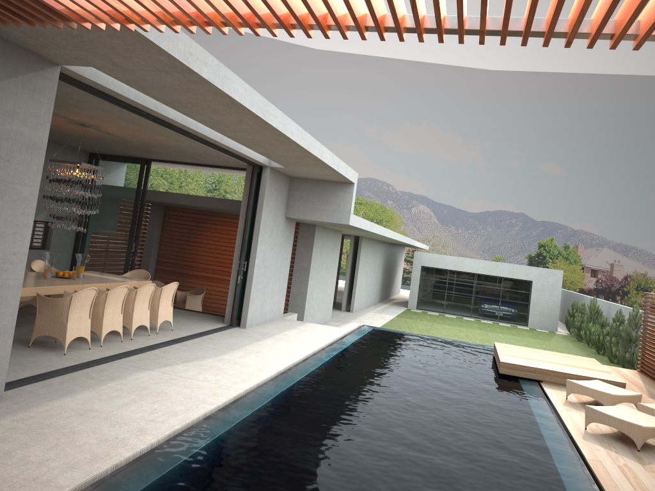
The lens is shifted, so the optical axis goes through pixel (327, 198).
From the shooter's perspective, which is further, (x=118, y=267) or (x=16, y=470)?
(x=118, y=267)

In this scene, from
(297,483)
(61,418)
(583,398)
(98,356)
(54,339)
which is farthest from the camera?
(583,398)

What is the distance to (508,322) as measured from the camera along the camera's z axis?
1033 inches

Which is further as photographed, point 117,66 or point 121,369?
point 121,369

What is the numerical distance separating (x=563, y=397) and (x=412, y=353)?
2.94 m

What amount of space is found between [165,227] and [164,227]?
0.14 ft

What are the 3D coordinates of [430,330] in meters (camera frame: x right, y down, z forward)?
(3.57, 4.61, 19.64)

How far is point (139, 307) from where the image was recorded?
8830 millimetres

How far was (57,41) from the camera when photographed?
15.8ft

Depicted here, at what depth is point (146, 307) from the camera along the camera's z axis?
29.6 feet

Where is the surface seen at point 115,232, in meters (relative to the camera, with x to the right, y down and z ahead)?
(-4.88, 0.79, 13.01)

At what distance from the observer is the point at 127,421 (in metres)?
5.22

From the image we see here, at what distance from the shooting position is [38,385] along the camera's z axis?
592 centimetres

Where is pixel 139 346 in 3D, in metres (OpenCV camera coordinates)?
(-2.74, 2.17, 8.23)

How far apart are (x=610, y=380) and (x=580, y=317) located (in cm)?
1449

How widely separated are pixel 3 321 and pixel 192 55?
3.02m

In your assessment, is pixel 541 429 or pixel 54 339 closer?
pixel 541 429

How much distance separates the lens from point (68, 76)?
19.6ft

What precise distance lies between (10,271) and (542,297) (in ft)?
80.7

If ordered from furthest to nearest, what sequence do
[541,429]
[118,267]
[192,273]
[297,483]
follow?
[192,273]
[118,267]
[541,429]
[297,483]

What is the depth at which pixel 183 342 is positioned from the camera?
9100 millimetres

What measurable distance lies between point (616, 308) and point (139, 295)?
17.6 metres

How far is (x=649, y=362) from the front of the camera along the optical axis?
12.0m
